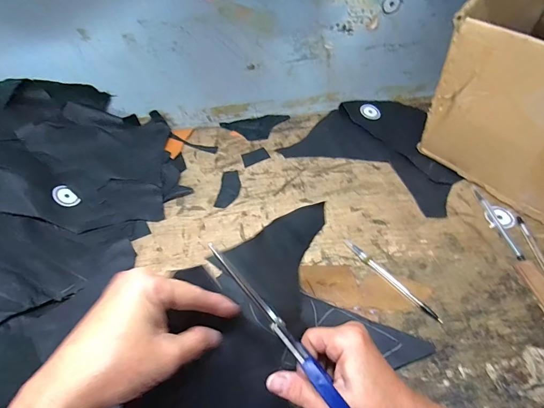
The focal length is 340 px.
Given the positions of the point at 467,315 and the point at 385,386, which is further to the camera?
the point at 467,315

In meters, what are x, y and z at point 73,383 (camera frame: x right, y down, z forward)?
(-0.103, 0.093, 0.176)

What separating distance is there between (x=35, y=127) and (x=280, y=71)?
452 mm

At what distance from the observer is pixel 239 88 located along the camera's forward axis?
0.680 m

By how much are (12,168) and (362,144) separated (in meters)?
0.589

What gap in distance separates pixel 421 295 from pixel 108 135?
0.599m

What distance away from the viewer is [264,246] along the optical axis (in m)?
0.332

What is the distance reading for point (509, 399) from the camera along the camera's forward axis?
1.175 ft

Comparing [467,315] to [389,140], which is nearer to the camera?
[467,315]

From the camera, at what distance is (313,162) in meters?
0.621

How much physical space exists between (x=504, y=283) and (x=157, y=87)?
0.659 m

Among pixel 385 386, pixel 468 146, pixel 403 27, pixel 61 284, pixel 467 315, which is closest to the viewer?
pixel 385 386

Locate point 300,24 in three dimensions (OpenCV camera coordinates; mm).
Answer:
(51, -319, 604)

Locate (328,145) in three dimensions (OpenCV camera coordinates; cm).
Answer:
(11.0, -11.3, 66.0)

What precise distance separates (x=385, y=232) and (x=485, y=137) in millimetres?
193

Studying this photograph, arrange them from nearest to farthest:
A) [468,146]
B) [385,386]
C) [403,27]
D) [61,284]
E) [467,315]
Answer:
1. [385,386]
2. [467,315]
3. [61,284]
4. [468,146]
5. [403,27]

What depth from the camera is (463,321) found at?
0.414 m

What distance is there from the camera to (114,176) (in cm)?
61.0

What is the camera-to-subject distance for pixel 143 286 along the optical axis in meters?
0.207

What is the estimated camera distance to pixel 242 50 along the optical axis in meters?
0.625

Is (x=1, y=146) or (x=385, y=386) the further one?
(x=1, y=146)

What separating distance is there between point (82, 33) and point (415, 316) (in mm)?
666

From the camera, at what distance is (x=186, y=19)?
1.881 ft
